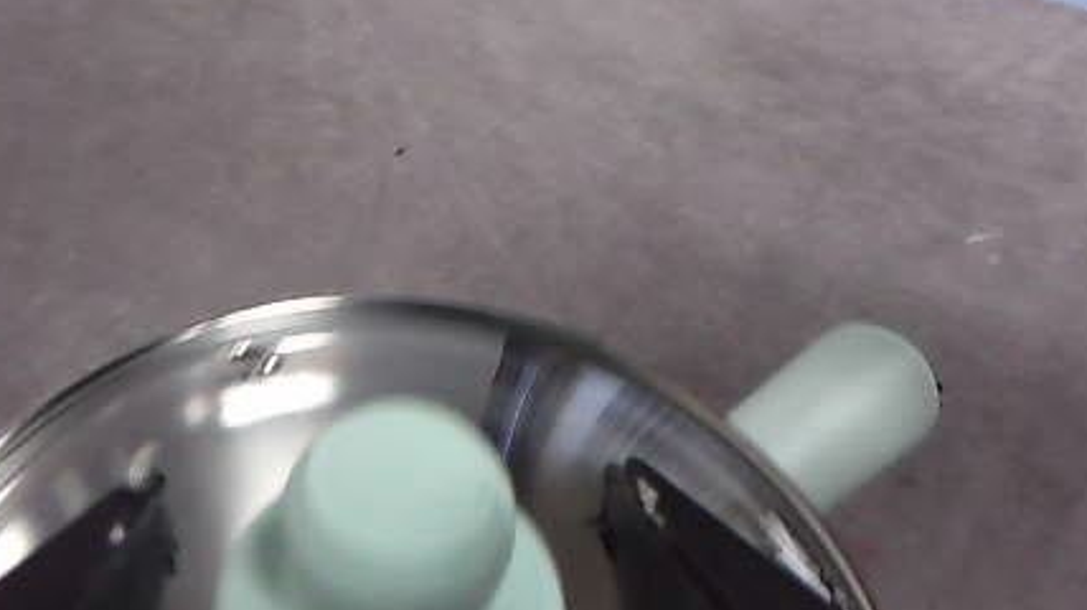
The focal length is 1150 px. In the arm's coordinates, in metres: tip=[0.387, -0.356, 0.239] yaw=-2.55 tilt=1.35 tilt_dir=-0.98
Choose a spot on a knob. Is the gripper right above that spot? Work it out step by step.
Knob: pixel (400, 593)
Going straight down, the gripper lands at: (395, 591)
Offset right in the picture ≈ 0.000 m
Offset up in the picture ≈ 0.000 m
Picture right, in the arm's axes = (cos(yaw), sin(yaw)) = (cos(-2.55), sin(-2.55)) = (-0.830, -0.558)
Picture up, in the arm's axes = (-sin(yaw), cos(yaw)) = (0.558, -0.830)
Move = offset right × picture right + offset up × picture up = 0.000 × (-0.830, -0.558) + 0.000 × (0.558, -0.830) = (0.000, 0.000) m
Target = tip + move = (0.387, -0.356) + (0.000, 0.000) = (0.387, -0.356) m
Distance to move = √(0.000² + 0.000²) = 0.000 m
Lined up (within 0.02 m)? 0.000 < 0.02, so yes
